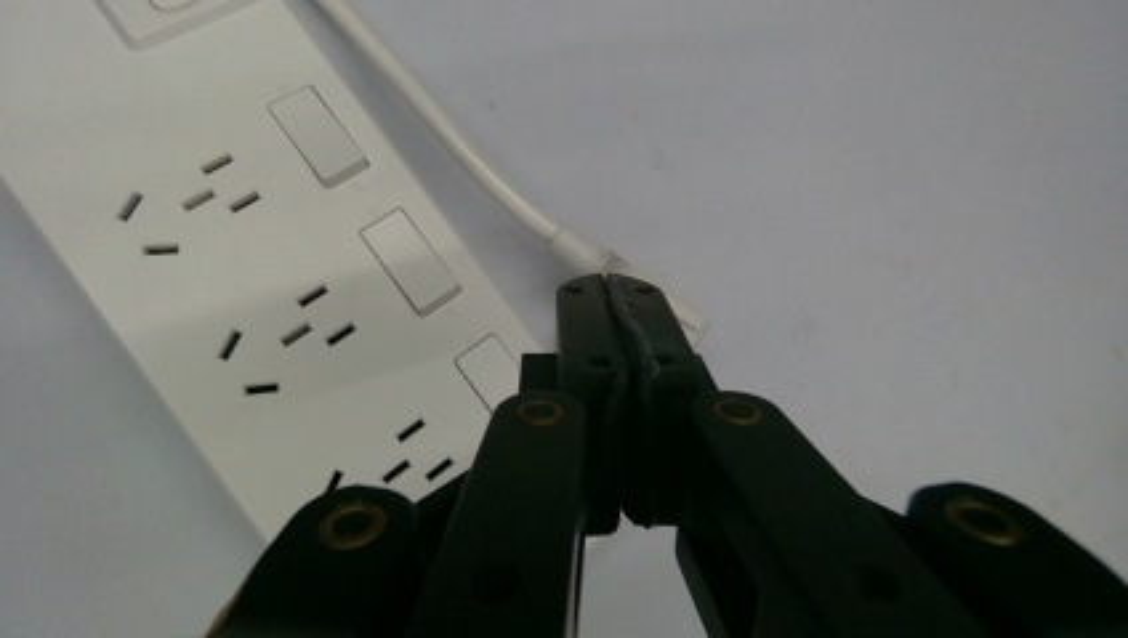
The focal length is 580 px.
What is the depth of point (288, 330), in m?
0.150
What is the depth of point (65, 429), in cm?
15.4
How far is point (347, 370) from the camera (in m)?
0.151
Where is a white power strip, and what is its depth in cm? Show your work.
Pixel: (251, 253)
Opposite edges: (108, 320), (381, 135)
Size in pixels = √((381 − 108)² + (320 − 135)²) = 330 px
True size ≈ 8.4 cm
Distance from the camera = focal length × true size ÷ size in pixels = 580 × 8.4 ÷ 330 = 14.8 cm
